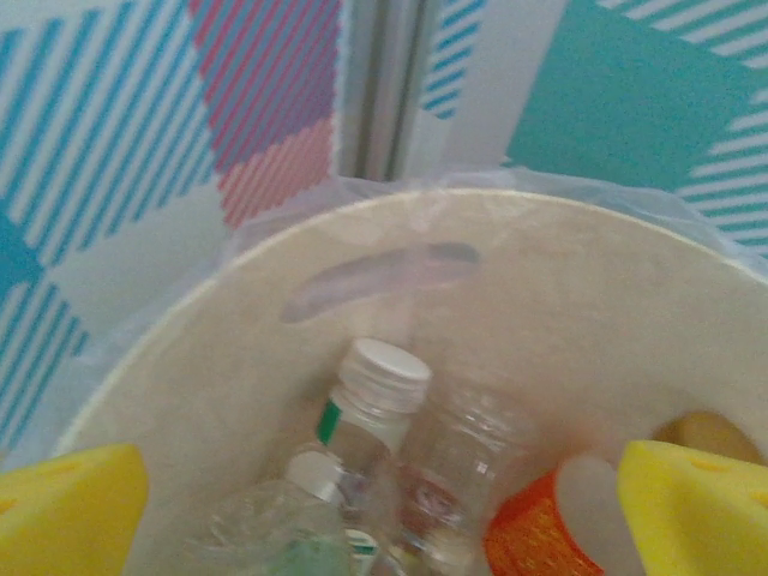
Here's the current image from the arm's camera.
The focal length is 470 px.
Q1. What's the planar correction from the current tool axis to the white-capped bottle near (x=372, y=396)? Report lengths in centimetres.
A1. 0.3 left, 6.3 down

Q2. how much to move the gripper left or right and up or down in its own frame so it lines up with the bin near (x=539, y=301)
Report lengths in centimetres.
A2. 7.3 right, 2.7 down

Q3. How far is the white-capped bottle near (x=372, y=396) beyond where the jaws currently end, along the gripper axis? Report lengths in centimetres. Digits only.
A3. 10.1

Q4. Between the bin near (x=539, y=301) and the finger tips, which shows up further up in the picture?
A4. the bin near (x=539, y=301)

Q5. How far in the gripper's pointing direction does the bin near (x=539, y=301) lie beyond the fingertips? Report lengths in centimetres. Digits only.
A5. 12.2

